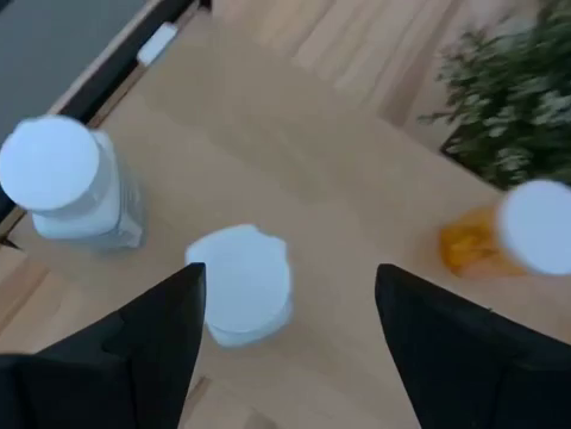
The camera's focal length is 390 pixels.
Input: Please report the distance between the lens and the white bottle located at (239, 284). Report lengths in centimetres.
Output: 14.6 centimetres
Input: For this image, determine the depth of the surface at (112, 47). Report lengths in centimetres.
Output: 38.9 centimetres
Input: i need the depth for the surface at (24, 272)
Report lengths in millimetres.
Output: 336 millimetres
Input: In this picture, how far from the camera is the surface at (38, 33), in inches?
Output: 49.0 inches
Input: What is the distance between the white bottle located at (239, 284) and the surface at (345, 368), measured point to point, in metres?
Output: 0.111 metres
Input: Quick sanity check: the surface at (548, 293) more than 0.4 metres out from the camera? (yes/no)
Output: no
